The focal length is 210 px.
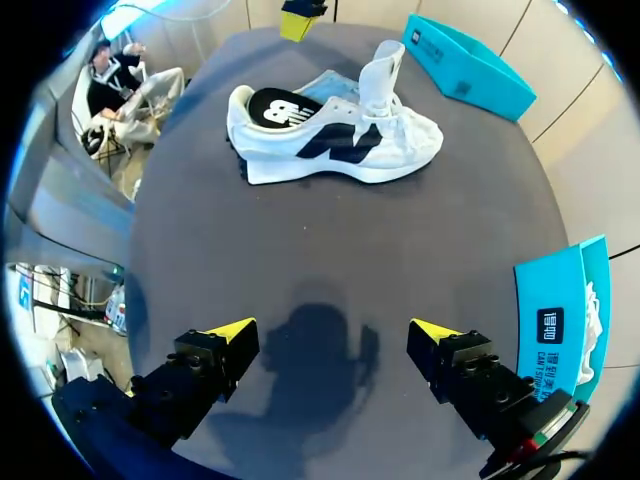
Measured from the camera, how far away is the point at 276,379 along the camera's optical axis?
0.202m

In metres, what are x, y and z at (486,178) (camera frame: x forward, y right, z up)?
(0.297, 0.280, 0.124)

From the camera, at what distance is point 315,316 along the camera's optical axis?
0.225 meters

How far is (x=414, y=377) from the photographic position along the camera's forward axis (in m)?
0.211

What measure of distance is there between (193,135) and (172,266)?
23.8 cm

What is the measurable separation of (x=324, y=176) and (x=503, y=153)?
1.373ft

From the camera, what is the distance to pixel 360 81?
0.149 meters

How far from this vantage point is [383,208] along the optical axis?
26.4 cm

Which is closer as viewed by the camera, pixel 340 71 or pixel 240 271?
pixel 240 271

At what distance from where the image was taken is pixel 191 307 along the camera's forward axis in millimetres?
214

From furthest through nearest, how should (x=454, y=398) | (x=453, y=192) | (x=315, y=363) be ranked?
(x=453, y=192) > (x=315, y=363) > (x=454, y=398)

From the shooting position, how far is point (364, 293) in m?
0.235

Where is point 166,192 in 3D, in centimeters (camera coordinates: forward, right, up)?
(25.0, -26.8, 8.6)

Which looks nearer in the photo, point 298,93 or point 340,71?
point 298,93

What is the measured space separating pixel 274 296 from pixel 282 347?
60mm

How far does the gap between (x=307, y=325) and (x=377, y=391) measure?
12.0 cm

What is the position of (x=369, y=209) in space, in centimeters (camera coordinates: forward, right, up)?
(26.2, 4.5, 4.6)

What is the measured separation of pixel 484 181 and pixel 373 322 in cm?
31.1

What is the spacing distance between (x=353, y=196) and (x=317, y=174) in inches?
2.25

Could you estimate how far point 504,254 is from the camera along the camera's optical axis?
262 mm

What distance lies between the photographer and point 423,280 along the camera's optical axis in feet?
0.798

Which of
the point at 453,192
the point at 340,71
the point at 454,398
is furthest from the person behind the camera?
the point at 340,71

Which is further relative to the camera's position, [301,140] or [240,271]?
[240,271]
